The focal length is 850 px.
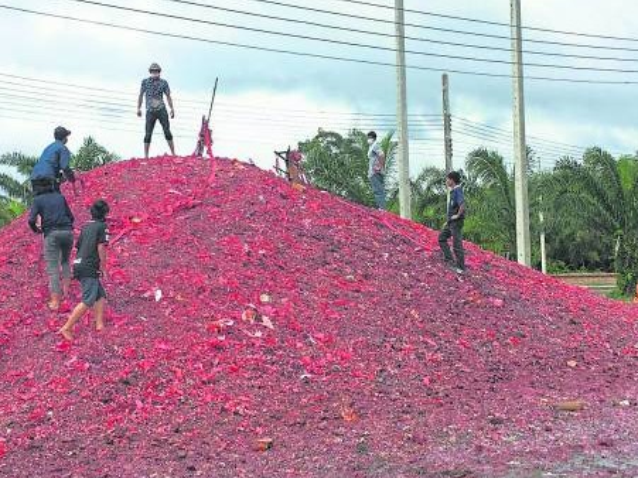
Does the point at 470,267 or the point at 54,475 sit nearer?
the point at 54,475

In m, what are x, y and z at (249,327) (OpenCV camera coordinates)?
(-0.69, 0.88, 8.45)

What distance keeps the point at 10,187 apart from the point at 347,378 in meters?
24.6

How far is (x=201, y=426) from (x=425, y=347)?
9.61ft

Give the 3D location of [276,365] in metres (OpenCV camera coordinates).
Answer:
(-0.39, 1.17, 7.89)

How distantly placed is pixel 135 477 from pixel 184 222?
491 cm

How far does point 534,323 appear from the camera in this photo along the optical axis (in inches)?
407

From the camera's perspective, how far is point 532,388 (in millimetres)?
8467

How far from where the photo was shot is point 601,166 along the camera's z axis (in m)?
23.0

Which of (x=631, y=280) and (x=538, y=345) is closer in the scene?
(x=538, y=345)

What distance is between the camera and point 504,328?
990 cm

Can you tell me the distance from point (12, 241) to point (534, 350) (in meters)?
6.85

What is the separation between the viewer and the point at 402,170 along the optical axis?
1625cm

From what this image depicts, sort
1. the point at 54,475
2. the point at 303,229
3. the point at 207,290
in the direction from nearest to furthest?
1. the point at 54,475
2. the point at 207,290
3. the point at 303,229

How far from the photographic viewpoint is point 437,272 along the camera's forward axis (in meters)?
11.1

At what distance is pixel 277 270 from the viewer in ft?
32.0

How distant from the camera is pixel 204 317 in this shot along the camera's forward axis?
849cm

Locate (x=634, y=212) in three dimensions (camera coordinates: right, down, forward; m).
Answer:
(8.50, -0.70, 23.23)

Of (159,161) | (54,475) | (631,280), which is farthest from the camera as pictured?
(631,280)

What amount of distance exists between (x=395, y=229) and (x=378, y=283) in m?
2.51

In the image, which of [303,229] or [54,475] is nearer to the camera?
[54,475]

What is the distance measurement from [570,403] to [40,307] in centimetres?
541

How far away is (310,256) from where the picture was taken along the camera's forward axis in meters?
10.3
